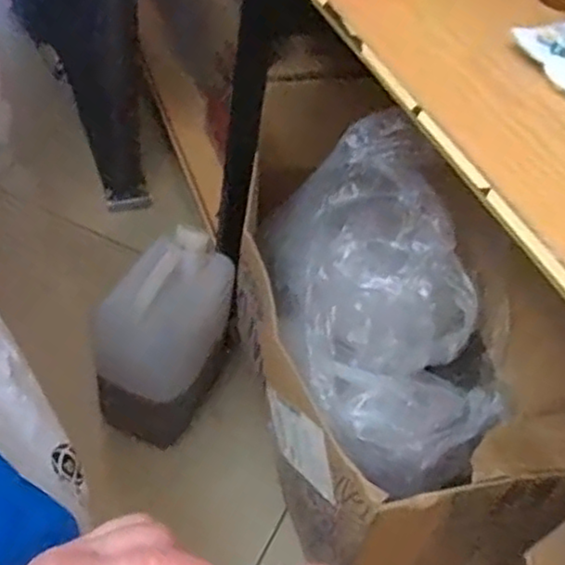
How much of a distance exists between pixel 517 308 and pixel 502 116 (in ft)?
1.21

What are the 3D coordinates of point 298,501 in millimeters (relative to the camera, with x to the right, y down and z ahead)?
(15, 222, 689)

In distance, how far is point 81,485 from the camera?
1.561 feet

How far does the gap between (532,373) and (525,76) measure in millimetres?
363

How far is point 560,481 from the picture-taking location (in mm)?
587

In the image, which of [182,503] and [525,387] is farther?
[182,503]

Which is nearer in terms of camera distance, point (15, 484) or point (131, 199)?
point (15, 484)

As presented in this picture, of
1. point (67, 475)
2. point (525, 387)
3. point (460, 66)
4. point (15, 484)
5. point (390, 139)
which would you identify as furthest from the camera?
point (525, 387)

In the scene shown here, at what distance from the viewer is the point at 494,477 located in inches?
22.25

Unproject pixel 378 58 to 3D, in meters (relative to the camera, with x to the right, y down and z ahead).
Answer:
(0.076, -0.179, 0.555)

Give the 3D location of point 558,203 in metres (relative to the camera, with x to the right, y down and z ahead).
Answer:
(0.172, -0.049, 0.443)

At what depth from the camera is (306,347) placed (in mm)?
645

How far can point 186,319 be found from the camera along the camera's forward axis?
0.86m

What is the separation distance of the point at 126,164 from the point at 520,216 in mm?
990

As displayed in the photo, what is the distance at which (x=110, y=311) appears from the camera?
2.795ft

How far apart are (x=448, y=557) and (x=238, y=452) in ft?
1.07

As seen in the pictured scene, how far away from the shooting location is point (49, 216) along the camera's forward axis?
1514mm

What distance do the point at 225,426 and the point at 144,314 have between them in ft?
0.68

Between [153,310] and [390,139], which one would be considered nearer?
[390,139]

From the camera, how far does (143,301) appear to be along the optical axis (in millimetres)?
821

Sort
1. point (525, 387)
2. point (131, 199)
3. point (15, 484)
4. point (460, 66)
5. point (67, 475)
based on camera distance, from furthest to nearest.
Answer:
point (131, 199)
point (525, 387)
point (460, 66)
point (67, 475)
point (15, 484)

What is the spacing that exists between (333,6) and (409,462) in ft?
1.36

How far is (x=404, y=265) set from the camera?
2.422 feet
